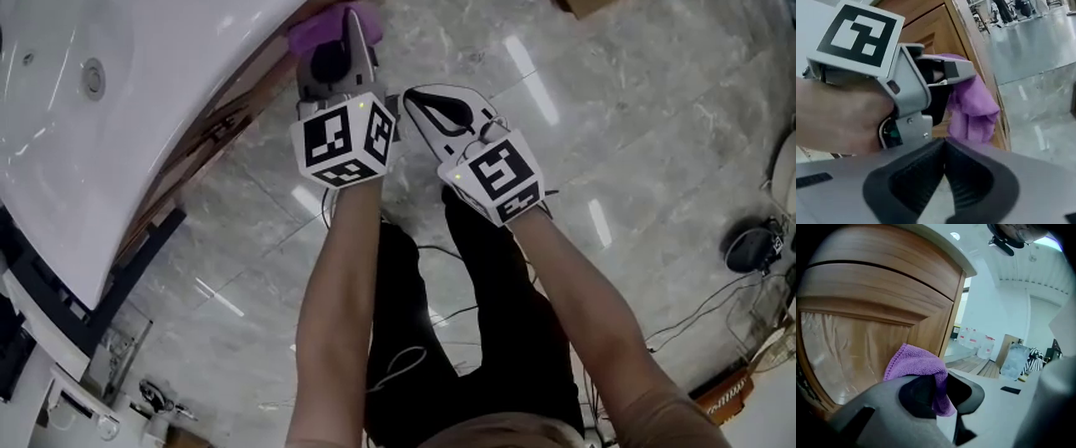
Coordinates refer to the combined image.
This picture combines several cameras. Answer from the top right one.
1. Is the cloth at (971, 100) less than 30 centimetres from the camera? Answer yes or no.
Yes
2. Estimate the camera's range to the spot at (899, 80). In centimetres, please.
11.3 centimetres
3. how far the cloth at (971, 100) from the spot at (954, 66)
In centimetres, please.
6.4 centimetres
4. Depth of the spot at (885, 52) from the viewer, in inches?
4.1 inches
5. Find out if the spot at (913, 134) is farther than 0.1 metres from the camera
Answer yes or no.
Yes
